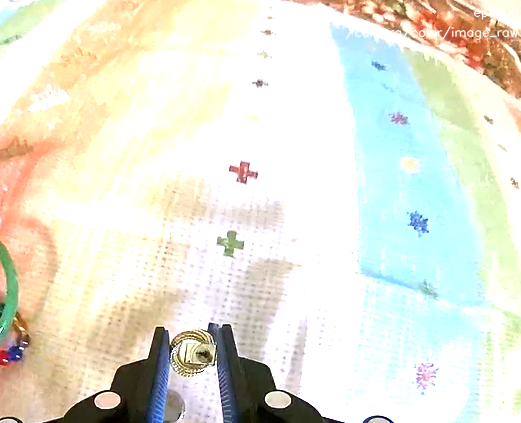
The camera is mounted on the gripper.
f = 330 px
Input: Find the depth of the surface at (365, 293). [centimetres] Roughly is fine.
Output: 20
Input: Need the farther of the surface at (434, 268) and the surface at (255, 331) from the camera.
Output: surface at (434, 268)
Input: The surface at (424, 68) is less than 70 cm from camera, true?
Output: Yes
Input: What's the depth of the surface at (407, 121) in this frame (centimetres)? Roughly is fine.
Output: 32
